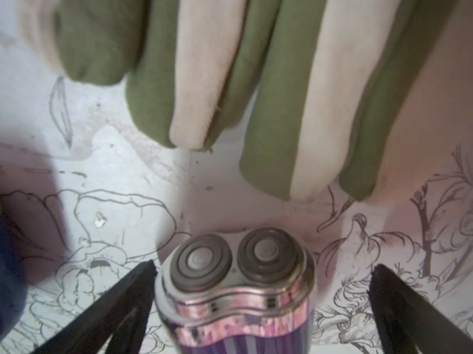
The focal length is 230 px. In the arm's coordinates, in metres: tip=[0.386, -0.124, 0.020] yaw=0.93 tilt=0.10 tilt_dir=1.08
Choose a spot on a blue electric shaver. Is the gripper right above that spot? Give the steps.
Blue electric shaver: pixel (236, 286)
Spot straight below the gripper: (261, 255)
Offset right in the picture ≈ -0.010 m
Offset up in the picture ≈ 0.021 m (measured in the arm's xy plane; from this camera angle, the point appears below the landing spot)
Picture right, in the arm's axes = (cos(yaw), sin(yaw)) = (cos(0.93), sin(0.93)) = (0.598, 0.802)
Picture up, in the arm's axes = (-sin(yaw), cos(yaw)) = (-0.802, 0.598)
Move = offset right × picture right + offset up × picture up = -0.010 × (0.598, 0.802) + 0.021 × (-0.802, 0.598) = (-0.023, 0.005) m
New position = tip + move = (0.386, -0.124) + (-0.023, 0.005) = (0.363, -0.119) m
Distance to move = √((-0.023)² + 0.005²) = 0.024 m
Lined up (within 0.02 m)? 0.024 ≥ 0.02, so no
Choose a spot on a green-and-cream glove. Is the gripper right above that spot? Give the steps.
Green-and-cream glove: pixel (195, 56)
Spot straight below the gripper: (261, 255)
Offset right in the picture ≈ -0.017 m
Offset up in the picture ≈ 0.082 m
Picture right, in the arm's axes = (cos(yaw), sin(yaw)) = (cos(0.93), sin(0.93)) = (0.598, 0.802)
Picture up, in the arm's axes = (-sin(yaw), cos(yaw)) = (-0.802, 0.598)
Move = offset right × picture right + offset up × picture up = -0.017 × (0.598, 0.802) + 0.082 × (-0.802, 0.598) = (-0.076, 0.035) m
New position = tip + move = (0.386, -0.124) + (-0.076, 0.035) = (0.310, -0.089) m
Distance to move = √((-0.076)² + 0.035²) = 0.084 m
Lined up (within 0.02 m)? 0.084 ≥ 0.02, so no
